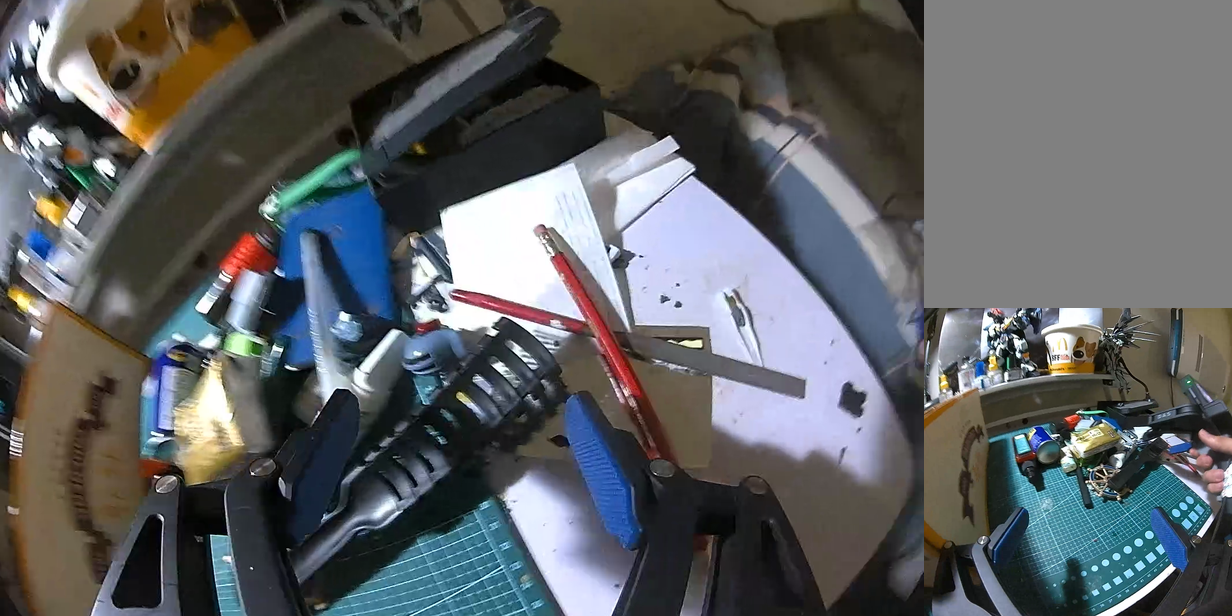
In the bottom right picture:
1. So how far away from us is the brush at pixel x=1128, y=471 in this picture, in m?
Approx. 0.214 metres.
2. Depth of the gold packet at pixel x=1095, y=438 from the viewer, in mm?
Approx. 236 millimetres.
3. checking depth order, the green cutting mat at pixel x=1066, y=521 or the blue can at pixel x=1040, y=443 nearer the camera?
The green cutting mat.
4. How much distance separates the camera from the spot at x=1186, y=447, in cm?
Approx. 22.0 centimetres.
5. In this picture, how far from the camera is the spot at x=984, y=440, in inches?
Approx. 10.8 inches.
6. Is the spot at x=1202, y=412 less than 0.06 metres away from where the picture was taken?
No.
